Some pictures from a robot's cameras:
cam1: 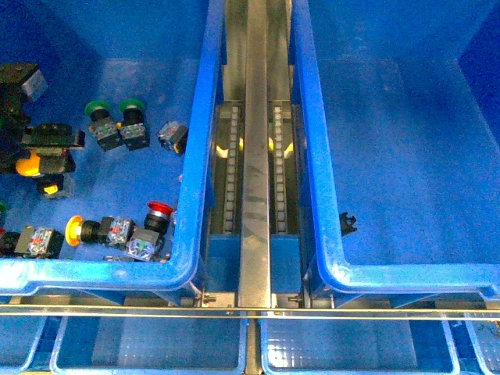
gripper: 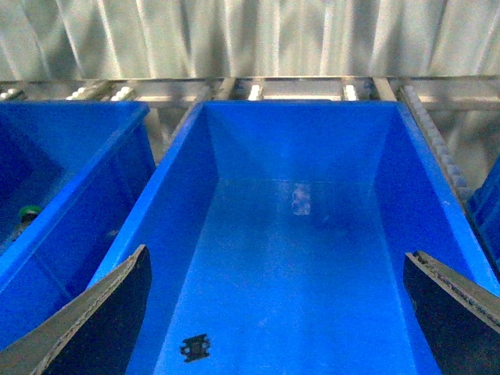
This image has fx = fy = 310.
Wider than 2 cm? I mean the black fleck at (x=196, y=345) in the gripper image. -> Yes
